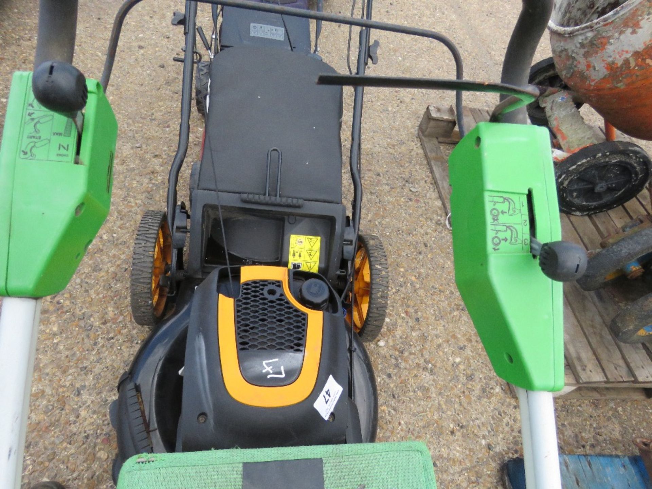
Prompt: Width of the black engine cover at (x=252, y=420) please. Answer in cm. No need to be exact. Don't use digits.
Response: twenty-eight centimetres

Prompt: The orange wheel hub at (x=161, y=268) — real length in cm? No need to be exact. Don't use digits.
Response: twenty-three centimetres

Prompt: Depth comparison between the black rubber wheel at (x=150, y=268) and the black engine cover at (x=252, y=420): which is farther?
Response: the black rubber wheel

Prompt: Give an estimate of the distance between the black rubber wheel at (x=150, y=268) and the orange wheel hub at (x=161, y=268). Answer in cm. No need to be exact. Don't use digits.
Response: sixteen centimetres

